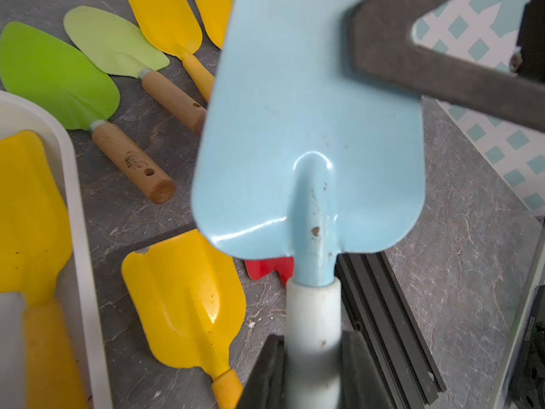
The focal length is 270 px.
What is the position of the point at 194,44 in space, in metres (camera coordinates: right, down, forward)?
(-0.090, -0.181, 0.338)

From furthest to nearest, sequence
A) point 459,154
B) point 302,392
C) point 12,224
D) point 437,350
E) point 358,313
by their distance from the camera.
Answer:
point 459,154, point 437,350, point 358,313, point 12,224, point 302,392

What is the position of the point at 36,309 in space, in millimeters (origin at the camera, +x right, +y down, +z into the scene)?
(-138, 58, 184)

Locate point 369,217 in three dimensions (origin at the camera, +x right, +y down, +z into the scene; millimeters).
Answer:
(31, 4, 82)

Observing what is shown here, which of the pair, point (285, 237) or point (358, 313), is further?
point (358, 313)

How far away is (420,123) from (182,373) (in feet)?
0.688

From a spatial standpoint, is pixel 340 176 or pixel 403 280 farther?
pixel 403 280

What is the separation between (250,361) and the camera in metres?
0.214

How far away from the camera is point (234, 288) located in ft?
0.722

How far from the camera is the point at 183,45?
0.331 m

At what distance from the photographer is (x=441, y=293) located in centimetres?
30.0

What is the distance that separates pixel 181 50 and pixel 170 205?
18.6 centimetres

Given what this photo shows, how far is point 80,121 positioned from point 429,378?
14.61 inches

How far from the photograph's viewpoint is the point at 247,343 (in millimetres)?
219

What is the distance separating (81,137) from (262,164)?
236mm

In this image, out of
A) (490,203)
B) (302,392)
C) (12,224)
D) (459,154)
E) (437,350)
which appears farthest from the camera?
(459,154)

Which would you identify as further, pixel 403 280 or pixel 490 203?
pixel 490 203

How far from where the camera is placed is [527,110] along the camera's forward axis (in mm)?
60

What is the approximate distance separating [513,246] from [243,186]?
50.3cm

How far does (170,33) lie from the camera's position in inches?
12.88

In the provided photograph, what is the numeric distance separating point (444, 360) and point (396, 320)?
0.270ft

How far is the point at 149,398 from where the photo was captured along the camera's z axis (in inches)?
7.47

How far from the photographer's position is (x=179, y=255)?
21.4 centimetres
